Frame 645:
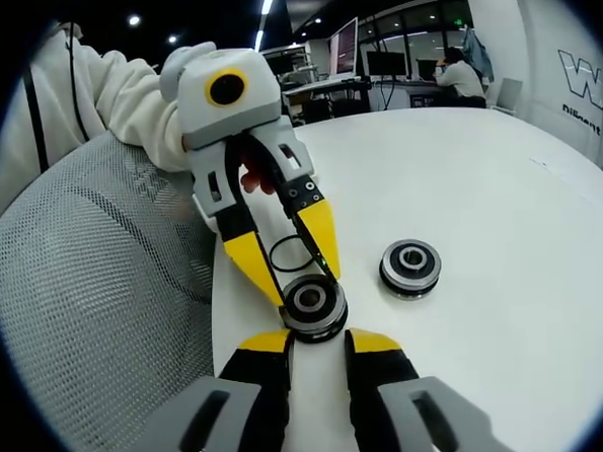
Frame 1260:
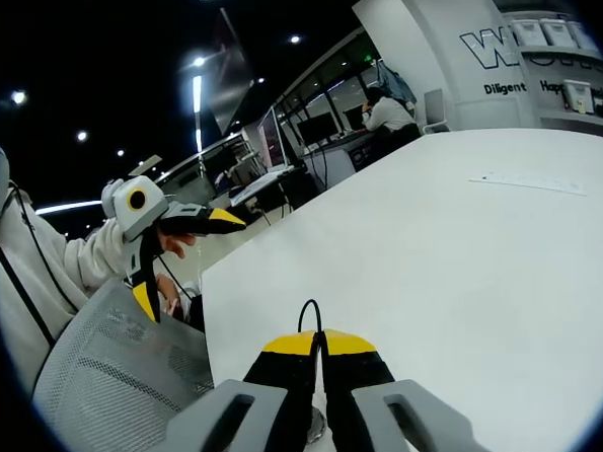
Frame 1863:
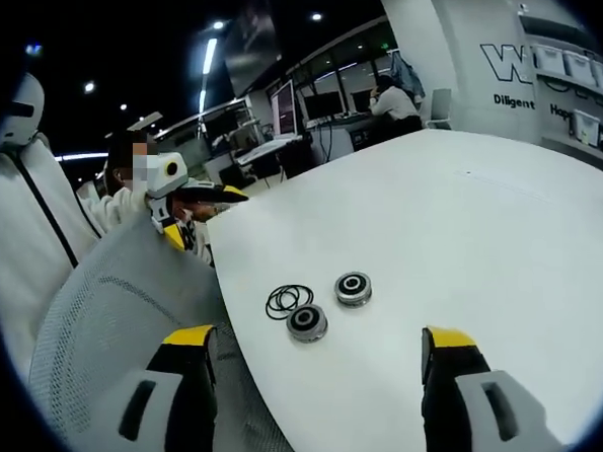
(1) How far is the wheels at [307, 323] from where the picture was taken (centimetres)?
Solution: 20.1
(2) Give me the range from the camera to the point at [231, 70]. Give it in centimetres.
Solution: 86.7
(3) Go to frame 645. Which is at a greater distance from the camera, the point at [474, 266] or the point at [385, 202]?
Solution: point at [385, 202]
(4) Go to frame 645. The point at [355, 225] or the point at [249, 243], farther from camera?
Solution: point at [355, 225]
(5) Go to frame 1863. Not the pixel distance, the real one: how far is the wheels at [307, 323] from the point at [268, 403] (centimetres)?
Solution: 9.4
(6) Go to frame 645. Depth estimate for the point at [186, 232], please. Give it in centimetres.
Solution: 23.1
